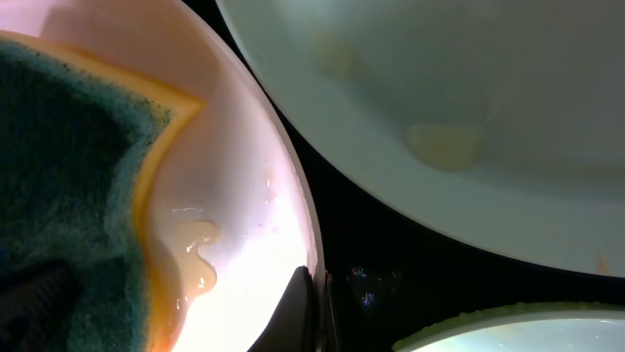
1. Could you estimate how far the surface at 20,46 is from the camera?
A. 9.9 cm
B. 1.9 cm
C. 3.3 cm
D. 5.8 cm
A. 9.9 cm
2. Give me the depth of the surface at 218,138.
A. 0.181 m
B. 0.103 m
B. 0.103 m
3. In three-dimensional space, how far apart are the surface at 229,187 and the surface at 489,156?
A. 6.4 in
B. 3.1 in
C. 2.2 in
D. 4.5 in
B. 3.1 in
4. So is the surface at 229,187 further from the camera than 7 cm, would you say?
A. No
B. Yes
B. Yes
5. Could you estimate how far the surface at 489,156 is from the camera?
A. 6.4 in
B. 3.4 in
B. 3.4 in
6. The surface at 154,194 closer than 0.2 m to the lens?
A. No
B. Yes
B. Yes
